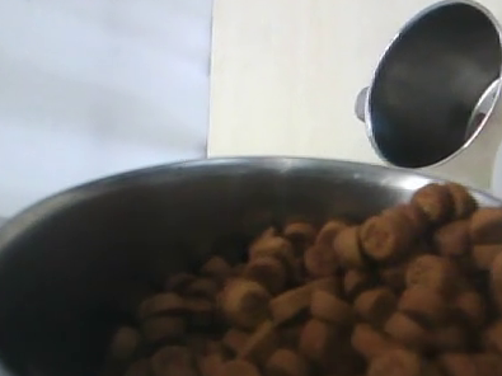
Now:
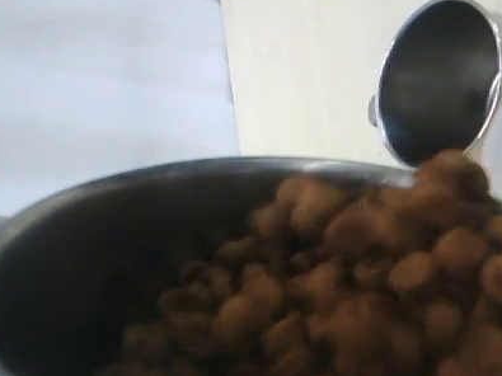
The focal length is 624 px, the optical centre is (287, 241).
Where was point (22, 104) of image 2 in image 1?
out of view
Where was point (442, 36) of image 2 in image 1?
[444, 39]
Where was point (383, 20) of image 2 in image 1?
[380, 18]
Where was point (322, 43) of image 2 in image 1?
[313, 30]
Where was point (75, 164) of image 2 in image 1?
[37, 107]
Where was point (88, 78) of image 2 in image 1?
[64, 20]
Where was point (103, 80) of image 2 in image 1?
[80, 26]
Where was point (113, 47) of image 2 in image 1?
out of view
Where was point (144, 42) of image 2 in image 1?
out of view
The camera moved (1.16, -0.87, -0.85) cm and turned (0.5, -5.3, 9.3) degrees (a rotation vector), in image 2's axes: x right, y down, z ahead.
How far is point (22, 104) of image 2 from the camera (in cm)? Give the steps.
Match in image 1: out of view, so can't triangulate
Depth ≈ 56.1 cm
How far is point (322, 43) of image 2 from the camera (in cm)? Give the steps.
Match in image 1: (313, 30)
Lens distortion: small
Without the rotation = (313, 30) rotated by (-0.5, 5.3, -9.3) degrees = (337, 29)
Parallax in x = 337 - 322 = 15 px
Pixels from centre = 337 - 287 = 50 px
Depth = (focal length · move right - pixels from centre · move ahead) / parallax = (624 · 1.16 - 50 · (-0.85)) / 15 = (723.84 - (-42.5)) / 15 = 766.34 / 15 = 51.1 cm
